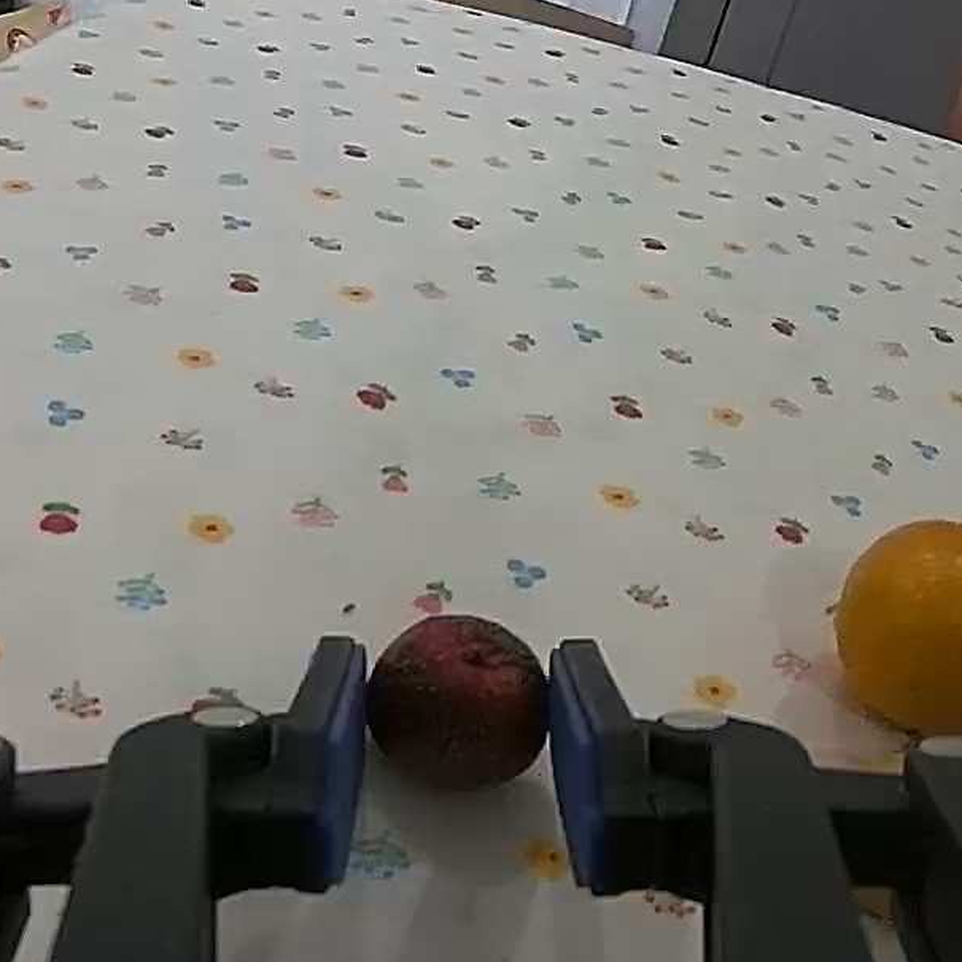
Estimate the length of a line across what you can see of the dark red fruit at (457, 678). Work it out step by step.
Real size ≈ 2.4 cm
Opposite edges: (457, 614), (457, 789)
Size in pixels = 789 − 614 = 175 px
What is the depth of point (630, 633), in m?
0.203
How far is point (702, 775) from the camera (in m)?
0.104
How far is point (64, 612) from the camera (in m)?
0.175
